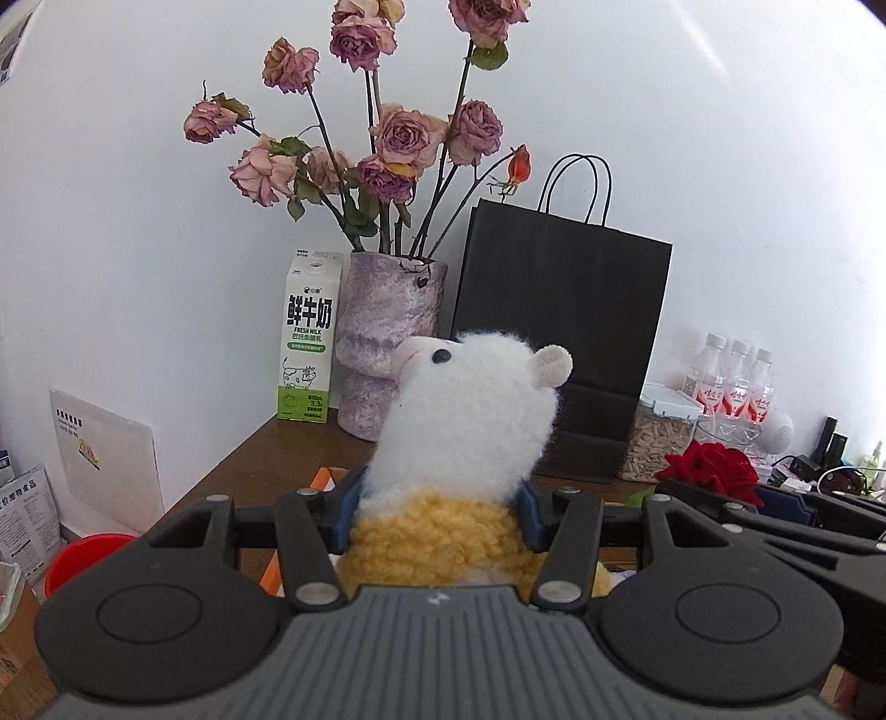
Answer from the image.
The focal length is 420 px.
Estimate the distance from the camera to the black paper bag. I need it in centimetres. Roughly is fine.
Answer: In camera coordinates, the black paper bag has a depth of 47 cm.
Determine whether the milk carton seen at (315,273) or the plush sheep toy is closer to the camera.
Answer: The nearer to the camera, of the milk carton seen at (315,273) and the plush sheep toy, is the plush sheep toy.
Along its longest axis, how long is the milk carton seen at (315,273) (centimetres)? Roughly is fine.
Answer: At full length, the milk carton seen at (315,273) measures close to 23 cm.
